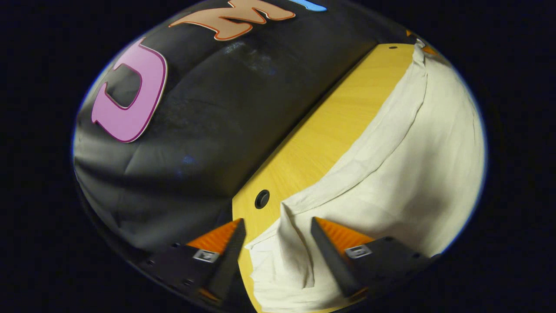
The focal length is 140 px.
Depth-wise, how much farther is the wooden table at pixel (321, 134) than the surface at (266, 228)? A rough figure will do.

Around 2 inches

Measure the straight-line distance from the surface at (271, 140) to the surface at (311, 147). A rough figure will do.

Around 6 inches

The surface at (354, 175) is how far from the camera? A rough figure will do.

Around 7 inches

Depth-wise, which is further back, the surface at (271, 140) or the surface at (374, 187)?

The surface at (271, 140)

